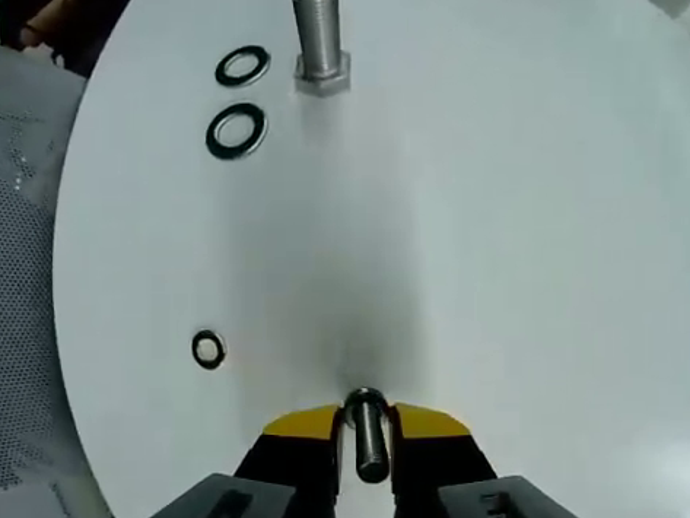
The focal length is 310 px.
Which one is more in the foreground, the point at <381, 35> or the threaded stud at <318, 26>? threaded stud at <318, 26>
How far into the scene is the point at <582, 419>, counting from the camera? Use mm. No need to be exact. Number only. 125
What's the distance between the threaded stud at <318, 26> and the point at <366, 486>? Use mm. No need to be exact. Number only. 222
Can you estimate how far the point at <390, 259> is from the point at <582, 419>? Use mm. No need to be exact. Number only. 156
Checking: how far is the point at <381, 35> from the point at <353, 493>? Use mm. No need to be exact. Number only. 269
